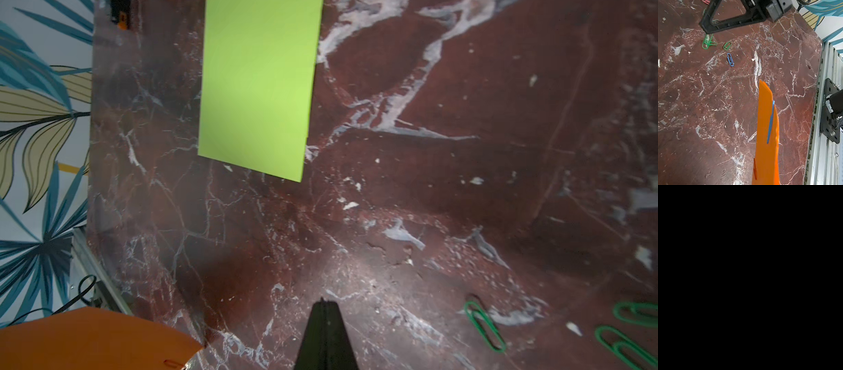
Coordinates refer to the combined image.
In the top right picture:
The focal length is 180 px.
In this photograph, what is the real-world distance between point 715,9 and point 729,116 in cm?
14.8

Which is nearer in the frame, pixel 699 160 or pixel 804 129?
pixel 699 160

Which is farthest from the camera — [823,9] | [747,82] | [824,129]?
[823,9]

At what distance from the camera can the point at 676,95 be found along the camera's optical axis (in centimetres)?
26.5

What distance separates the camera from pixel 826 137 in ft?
1.39

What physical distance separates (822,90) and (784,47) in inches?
6.47

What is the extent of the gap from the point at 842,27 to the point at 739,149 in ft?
1.97

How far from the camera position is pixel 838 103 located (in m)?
0.45

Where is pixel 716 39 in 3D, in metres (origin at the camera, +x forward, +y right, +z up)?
(0.354, -0.060, 0.092)

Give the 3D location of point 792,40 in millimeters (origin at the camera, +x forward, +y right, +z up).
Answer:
(525, 129, 143)

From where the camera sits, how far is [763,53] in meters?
0.42

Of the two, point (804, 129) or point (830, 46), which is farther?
point (830, 46)

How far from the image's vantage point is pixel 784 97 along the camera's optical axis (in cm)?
39.7

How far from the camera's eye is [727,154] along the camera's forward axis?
10.52 inches

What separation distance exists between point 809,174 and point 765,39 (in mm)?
307

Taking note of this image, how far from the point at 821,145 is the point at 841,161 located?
7.5cm

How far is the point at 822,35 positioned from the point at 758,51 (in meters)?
0.40

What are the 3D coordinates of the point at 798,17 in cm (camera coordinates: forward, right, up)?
(61.3, 16.9, 23.9)

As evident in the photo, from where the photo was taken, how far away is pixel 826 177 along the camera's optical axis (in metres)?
0.36

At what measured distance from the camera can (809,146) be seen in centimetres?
37.7

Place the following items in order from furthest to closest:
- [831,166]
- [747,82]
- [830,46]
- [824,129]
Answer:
[830,46] > [824,129] > [831,166] > [747,82]

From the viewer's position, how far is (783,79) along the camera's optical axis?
42.2cm

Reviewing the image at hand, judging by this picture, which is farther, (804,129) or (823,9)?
(823,9)
